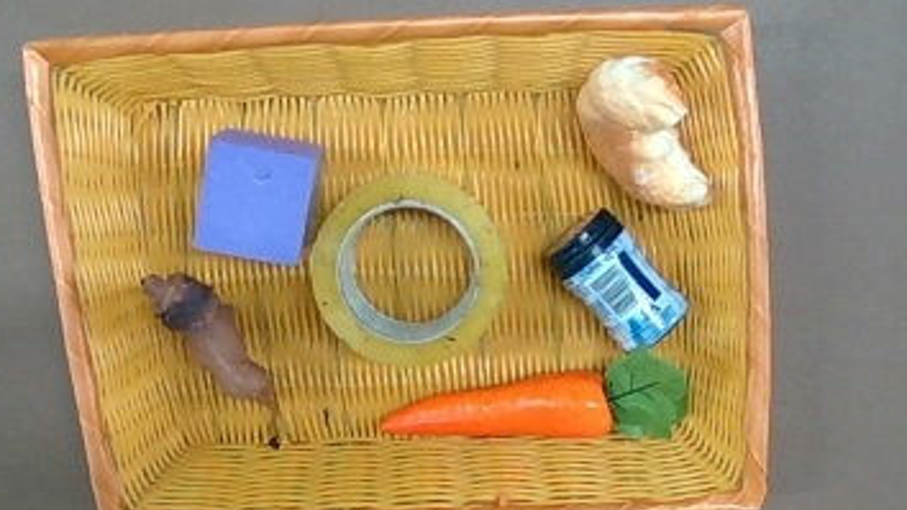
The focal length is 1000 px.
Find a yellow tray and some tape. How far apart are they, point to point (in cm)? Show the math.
Yellow tray: at (462, 98), depth ≈ 58.8 cm
Tape: at (398, 342), depth ≈ 58.1 cm
Difference across the image ≈ 14.9 cm
Depth difference = 58.8 - 58.1 = 0.7 cm
Total distance = sqrt(difference across the image^2 + depth difference^2) = sqrt(14.9^2 + 0.7^2) = 14.9 cm
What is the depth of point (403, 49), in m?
0.537
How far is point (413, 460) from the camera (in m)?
0.610
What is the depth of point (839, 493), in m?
0.634
